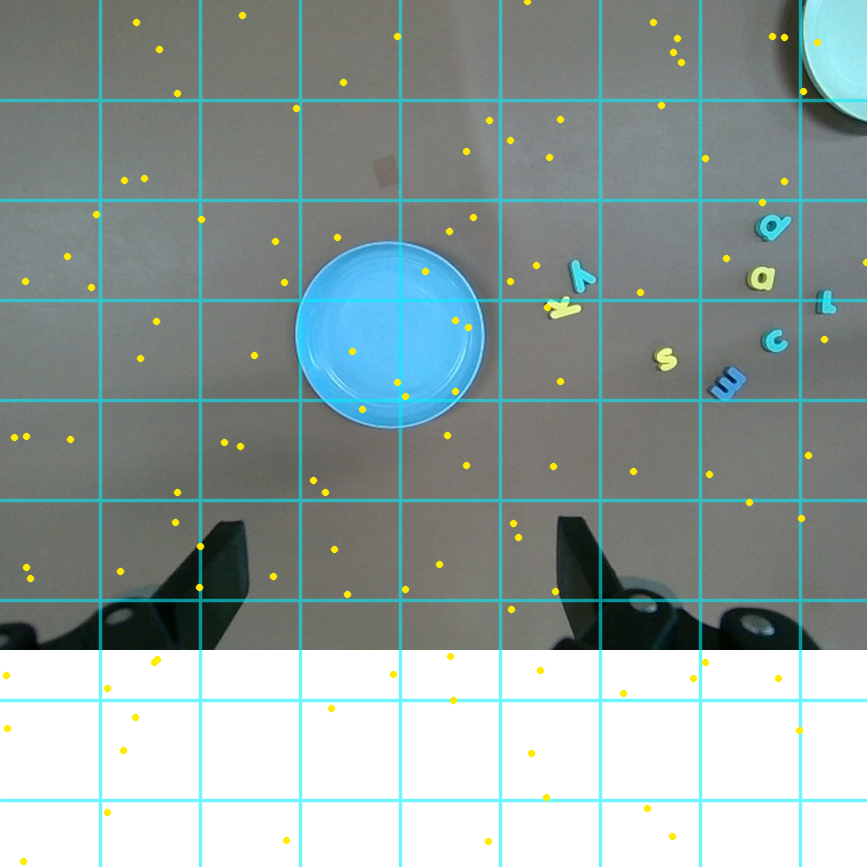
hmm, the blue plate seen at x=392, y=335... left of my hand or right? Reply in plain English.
Left, as far as I can tell.
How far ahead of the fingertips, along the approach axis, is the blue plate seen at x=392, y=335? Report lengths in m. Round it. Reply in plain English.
0.41 meters forward.
